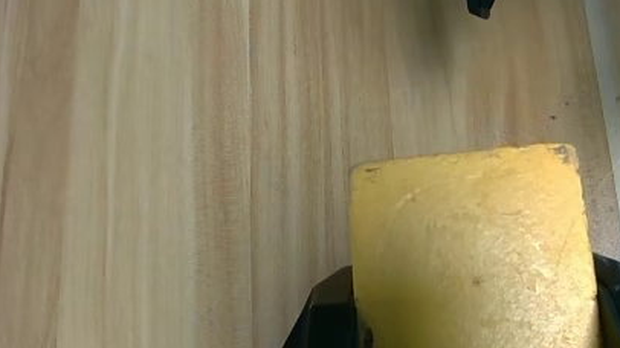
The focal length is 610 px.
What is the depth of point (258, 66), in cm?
24.9
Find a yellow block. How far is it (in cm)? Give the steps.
Position in the image: (477, 283)
Edges: (355, 282), (592, 258)
Span in the image = sqrt((592 - 355)^2 + (282 - 258)^2) = 238 px
Actual span ≈ 4.1 cm
Distance = focal length * actual span / span in the image = 610 * 4.1 / 238 = 10.5 cm
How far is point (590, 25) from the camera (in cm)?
23.6
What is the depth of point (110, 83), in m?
0.252
